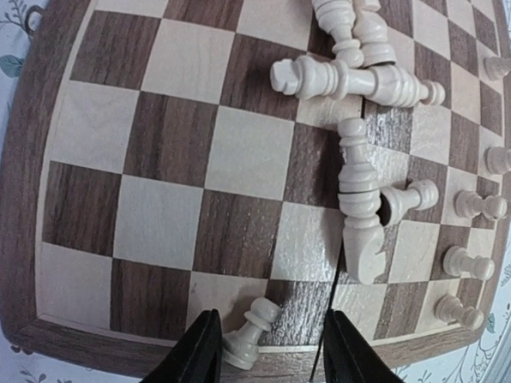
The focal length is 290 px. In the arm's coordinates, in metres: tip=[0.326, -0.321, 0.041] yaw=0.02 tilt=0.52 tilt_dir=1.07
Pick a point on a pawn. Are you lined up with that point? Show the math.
Pawn: at (241, 351)
Where the gripper would land: (267, 314)
Error right in the picture ≈ -0.010 m
Error up in the picture ≈ -0.016 m
Picture right, in the arm's axes = (cos(yaw), sin(yaw)) = (cos(0.02), sin(0.02)) = (1.000, 0.020)
Picture up, in the arm's axes = (-sin(yaw), cos(yaw)) = (-0.020, 1.000)
Move = error right × picture right + error up × picture up = -0.010 × (1.000, 0.020) + (-0.016) × (-0.020, 1.000) = (-0.010, -0.016) m
Goal = tip + move = (0.326, -0.321) + (-0.010, -0.016) = (0.316, -0.337) m
Distance to move = √((-0.010)² + (-0.016)²) = 0.019 m
Lined up (within 0.02 m)? 0.019 < 0.02, so yes
